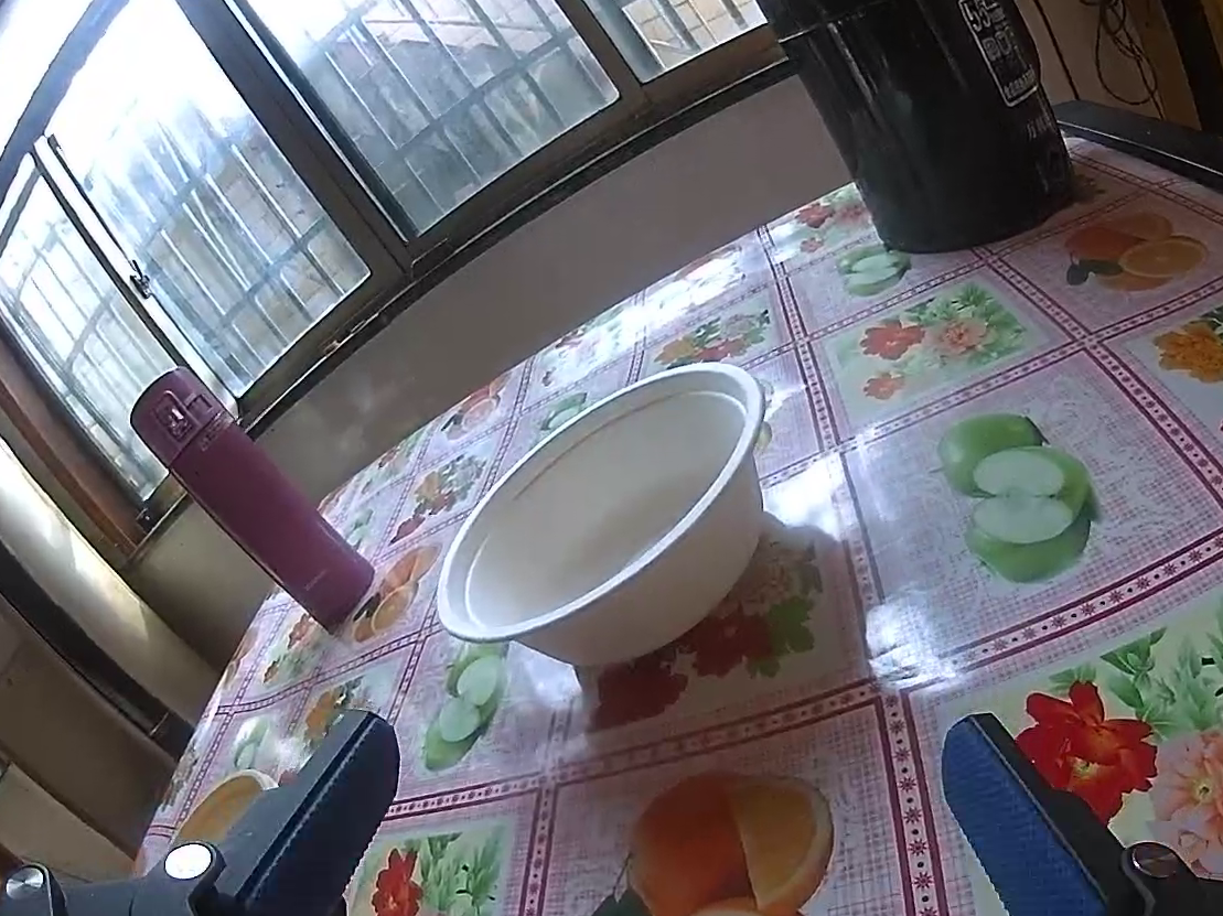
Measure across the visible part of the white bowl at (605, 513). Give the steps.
Actual size ≈ 12.1 cm
Edge pixels: (503, 642), (763, 394)
Apparent size = √((763 − 503)² + (642 − 394)²) = 359 px
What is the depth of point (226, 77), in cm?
101.4
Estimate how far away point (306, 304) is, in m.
1.435
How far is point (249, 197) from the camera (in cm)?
125.1
